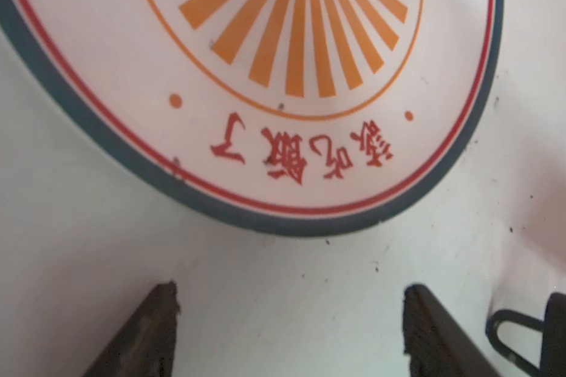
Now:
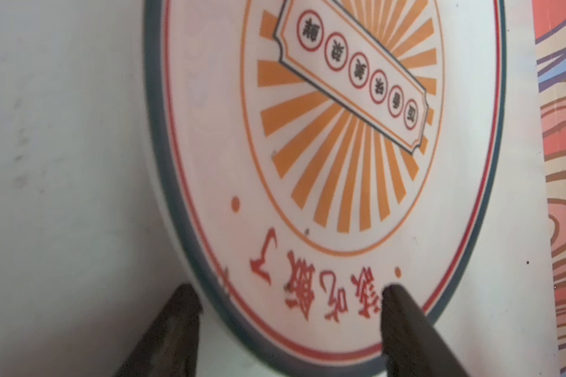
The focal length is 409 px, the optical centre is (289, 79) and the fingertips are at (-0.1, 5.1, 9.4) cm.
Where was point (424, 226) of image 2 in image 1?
[431, 63]
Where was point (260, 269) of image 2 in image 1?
[226, 152]
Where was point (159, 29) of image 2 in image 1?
out of view
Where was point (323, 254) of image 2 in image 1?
[309, 121]
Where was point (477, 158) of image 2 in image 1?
out of view
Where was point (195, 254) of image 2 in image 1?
[127, 155]
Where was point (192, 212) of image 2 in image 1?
[111, 119]
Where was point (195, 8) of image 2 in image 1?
out of view
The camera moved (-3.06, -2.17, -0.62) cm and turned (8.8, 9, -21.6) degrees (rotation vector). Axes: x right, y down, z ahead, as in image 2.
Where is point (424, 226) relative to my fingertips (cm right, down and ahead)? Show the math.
Same point in image 1: (431, 63)
Lens distortion: small
Corrected for the turn = (431, 63) rotated by (-8.8, -9, 21.6) degrees = (350, 165)
Shift in x = 350 − 424 = -74 px
Pixels from centre = 350 − 289 = 61 px
Depth = (focal length × move right − pixels from centre × move ahead) / shift = (409 × (-3.06) − 61 × (-0.62)) / (-74) = (-1251.54 − (-37.82)) / (-74) = -1213.72 / (-74) = 16.4 cm
Right of the camera ≈ 5.4 cm
Down from the camera ≈ 5.5 cm
Offset = (right, down, depth) − fingertips = (5.4, 5.5, 16.4) − (-0.1, 5.1, 9.4) = (5.5, 0.4, 7.0) cm
Between the fingers? no
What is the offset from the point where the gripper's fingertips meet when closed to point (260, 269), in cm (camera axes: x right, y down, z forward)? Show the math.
Same point in image 1: (226, 152)
Lens distortion: small
Corrected for the turn = (226, 152) rotated by (-8.8, -9, 21.6) degrees = (119, 179)
Shift in x = 119 − 260 = -141 px
Pixels from centre = 119 − 289 = -170 px
Depth = (focal length × move right − pixels from centre × move ahead) / shift = (409 × (-3.06) − (-170) × (-0.62)) / (-141) = (-1251.54 − 105.4) / (-141) = -1356.94 / (-141) = 9.6 cm
Right of the camera ≈ -0.7 cm
Down from the camera ≈ 4.2 cm
Offset = (right, down, depth) − fingertips = (-0.7, 4.2, 9.6) − (-0.1, 5.1, 9.4) = (-0.6, -0.9, 0.2) cm
Between the fingers? maybe
